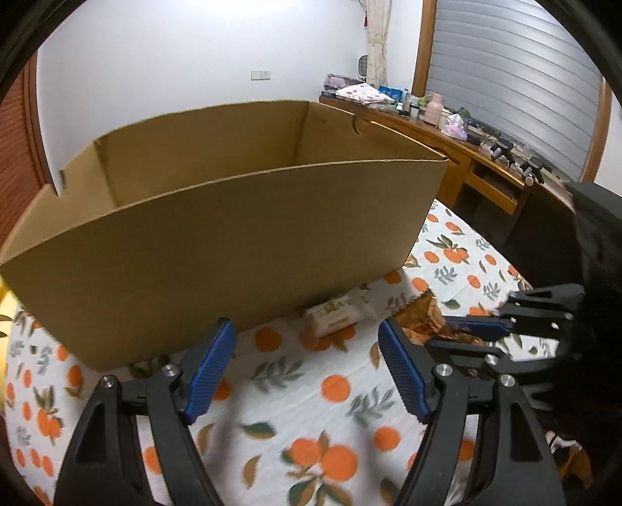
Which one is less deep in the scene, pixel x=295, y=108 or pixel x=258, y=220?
pixel x=258, y=220
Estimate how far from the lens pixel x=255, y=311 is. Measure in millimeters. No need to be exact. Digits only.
159
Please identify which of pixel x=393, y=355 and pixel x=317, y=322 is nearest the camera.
pixel x=393, y=355
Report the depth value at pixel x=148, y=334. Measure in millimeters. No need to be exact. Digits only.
120
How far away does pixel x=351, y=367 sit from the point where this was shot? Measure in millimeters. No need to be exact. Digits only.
157
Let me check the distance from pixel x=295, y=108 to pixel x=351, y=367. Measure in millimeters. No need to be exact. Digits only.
318
